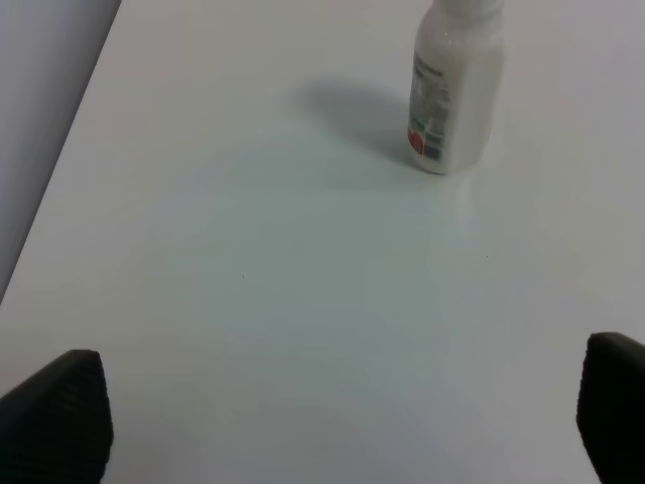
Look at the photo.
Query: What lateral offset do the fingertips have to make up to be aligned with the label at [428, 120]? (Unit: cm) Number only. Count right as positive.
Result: +6.8
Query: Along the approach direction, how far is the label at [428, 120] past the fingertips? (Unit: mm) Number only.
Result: 303
